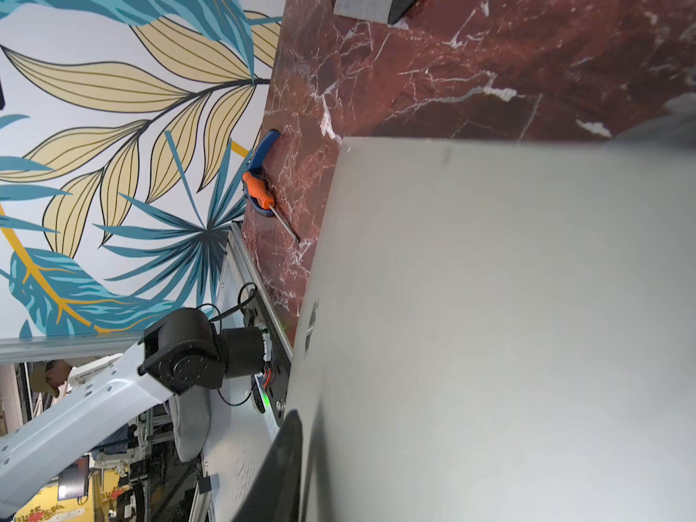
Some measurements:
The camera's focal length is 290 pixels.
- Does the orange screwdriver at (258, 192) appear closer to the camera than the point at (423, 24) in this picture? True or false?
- False
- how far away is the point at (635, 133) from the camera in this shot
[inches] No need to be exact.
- 5 inches
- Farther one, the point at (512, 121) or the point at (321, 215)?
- The point at (321, 215)
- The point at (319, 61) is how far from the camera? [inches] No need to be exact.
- 14 inches
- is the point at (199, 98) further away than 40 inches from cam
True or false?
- False
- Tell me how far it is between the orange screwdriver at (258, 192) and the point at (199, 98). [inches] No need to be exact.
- 8 inches
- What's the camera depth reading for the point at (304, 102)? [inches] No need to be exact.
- 15 inches
